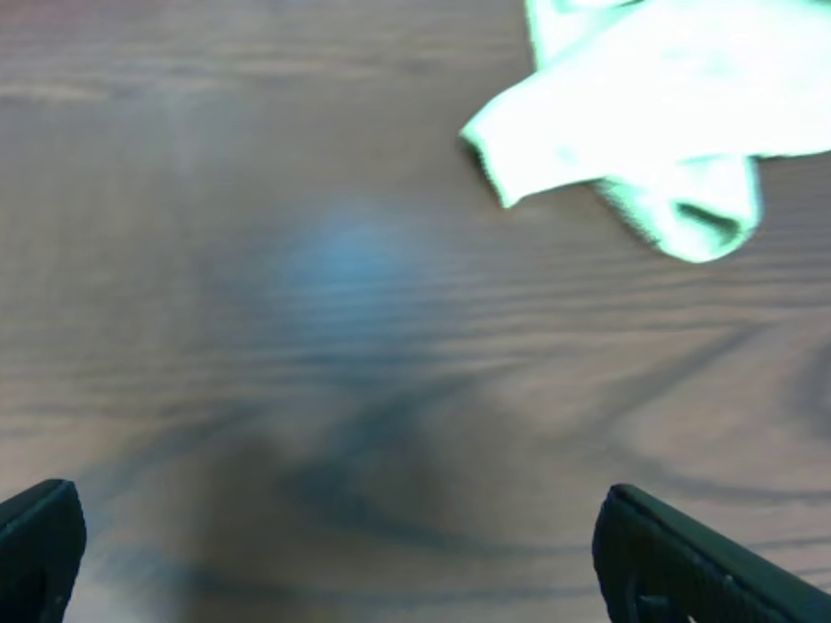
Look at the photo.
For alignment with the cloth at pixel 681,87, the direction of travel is right.
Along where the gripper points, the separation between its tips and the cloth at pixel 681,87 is 0.254 m.
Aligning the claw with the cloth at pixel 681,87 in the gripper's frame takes 0.188 m to the right and 0.049 m up.
